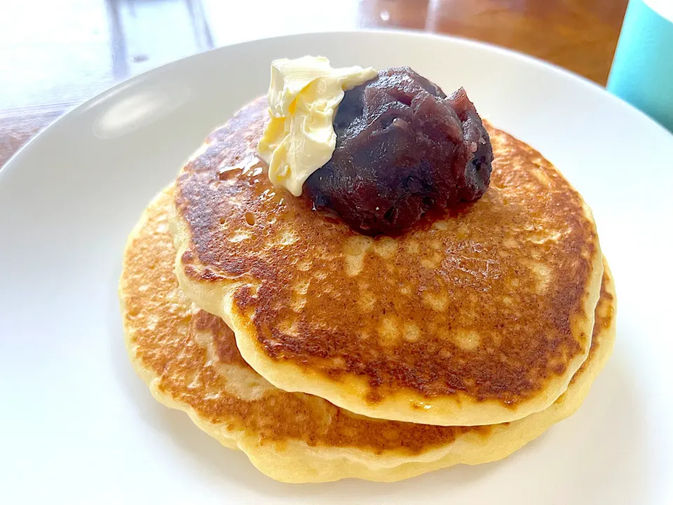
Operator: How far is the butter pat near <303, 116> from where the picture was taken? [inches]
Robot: 8.0 inches.
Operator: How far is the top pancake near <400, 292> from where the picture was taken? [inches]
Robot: 7.7 inches.
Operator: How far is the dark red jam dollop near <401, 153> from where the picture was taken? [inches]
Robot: 7.6 inches.
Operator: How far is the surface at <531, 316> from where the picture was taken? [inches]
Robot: 7.7 inches.
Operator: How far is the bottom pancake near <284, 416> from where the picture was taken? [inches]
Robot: 7.8 inches.
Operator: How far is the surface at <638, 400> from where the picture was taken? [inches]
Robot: 8.2 inches.
